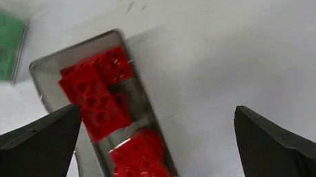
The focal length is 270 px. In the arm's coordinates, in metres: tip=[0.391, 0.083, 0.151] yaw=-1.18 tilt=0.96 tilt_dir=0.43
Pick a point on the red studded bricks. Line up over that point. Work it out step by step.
Red studded bricks: pixel (102, 101)
Spot straight below the gripper: (168, 107)
Gap right in the picture ≈ -0.056 m
Gap up in the picture ≈ 0.006 m
Picture right, in the arm's axes = (cos(yaw), sin(yaw)) = (cos(-1.18), sin(-1.18)) = (0.381, -0.925)
Picture up, in the arm's axes = (-sin(yaw), cos(yaw)) = (0.925, 0.381)
Move = gap right × picture right + gap up × picture up = -0.056 × (0.381, -0.925) + 0.006 × (0.925, 0.381) = (-0.016, 0.054) m
Target = tip + move = (0.391, 0.083) + (-0.016, 0.054) = (0.375, 0.137) m
Length of the move = √((-0.016)² + 0.054²) = 0.056 m
Already lined up (within 0.02 m)? 0.056 ≥ 0.02, so no
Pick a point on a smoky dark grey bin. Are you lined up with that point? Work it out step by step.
Smoky dark grey bin: pixel (44, 76)
Spot straight below the gripper: (168, 107)
Gap right in the picture ≈ -0.131 m
Gap up in the picture ≈ 0.031 m
Picture right, in the arm's axes = (cos(yaw), sin(yaw)) = (cos(-1.18), sin(-1.18)) = (0.381, -0.925)
Picture up, in the arm's axes = (-sin(yaw), cos(yaw)) = (0.925, 0.381)
Move = gap right × picture right + gap up × picture up = -0.131 × (0.381, -0.925) + 0.031 × (0.925, 0.381) = (-0.021, 0.133) m
Target = tip + move = (0.391, 0.083) + (-0.021, 0.133) = (0.370, 0.216) m
Length of the move = √((-0.021)² + 0.133²) = 0.135 m
Lined up (within 0.02 m)? 0.135 ≥ 0.02, so no
